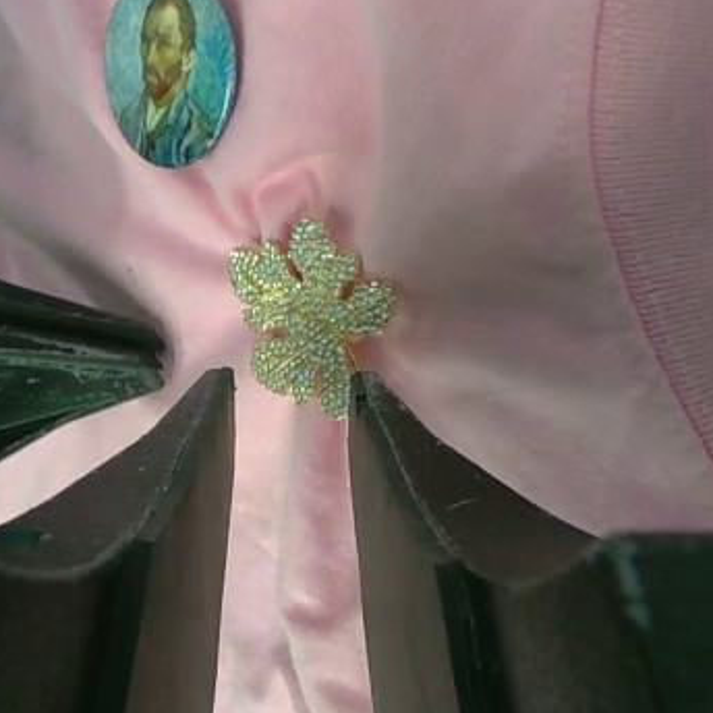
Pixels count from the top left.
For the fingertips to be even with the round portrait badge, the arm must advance 7 cm.
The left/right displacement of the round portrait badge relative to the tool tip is 3 cm to the left.
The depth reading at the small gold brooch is 17 cm.
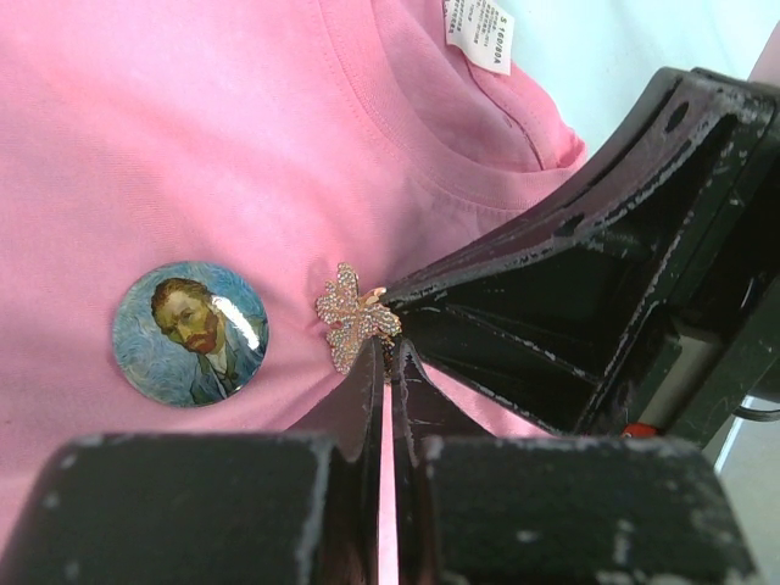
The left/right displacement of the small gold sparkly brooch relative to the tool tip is 1 cm to the left.
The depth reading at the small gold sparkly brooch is 16 cm.
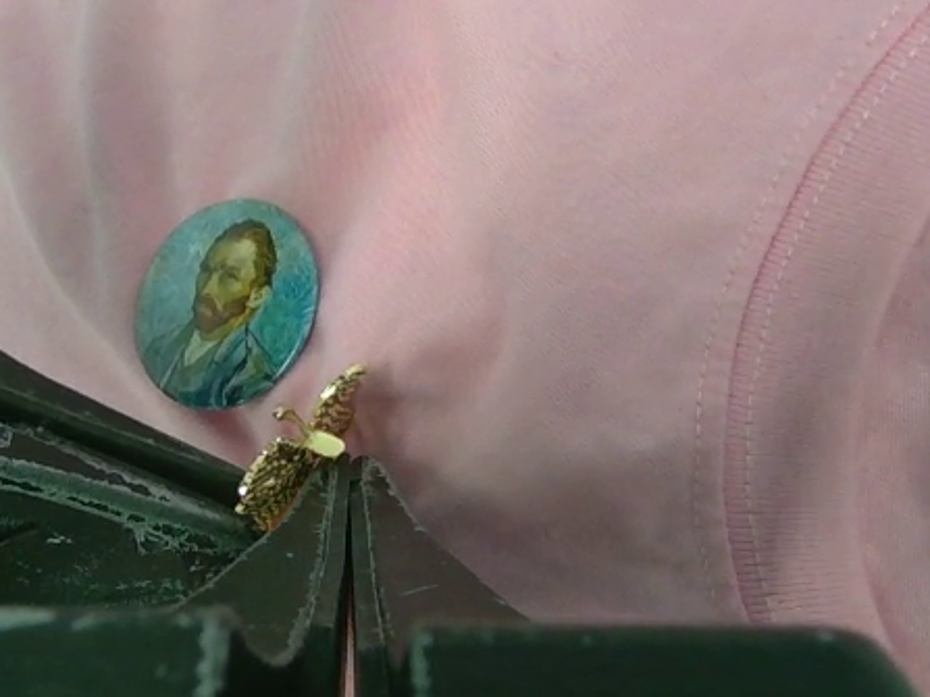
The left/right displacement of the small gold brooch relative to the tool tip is 1 cm to the left.
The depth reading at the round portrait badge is 17 cm.
